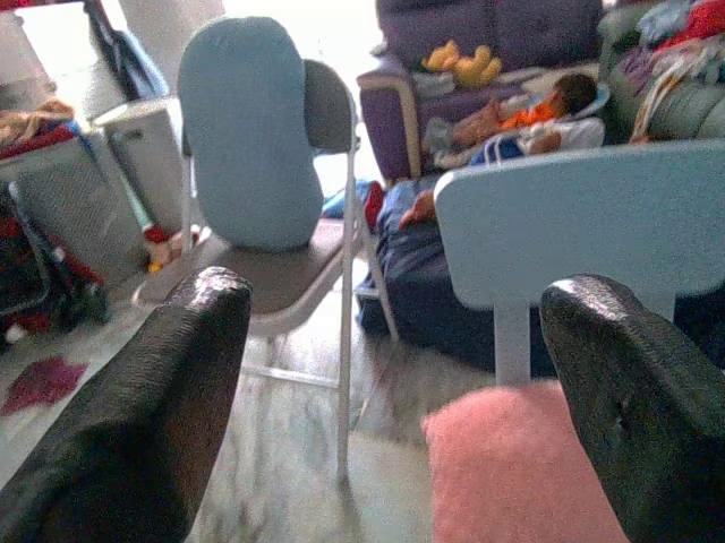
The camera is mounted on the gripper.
depth reading for point 220,123:
90.0 cm
farther from lens, point 684,279 or point 297,121:
point 297,121
estimated depth of point 245,482:
98.0 cm
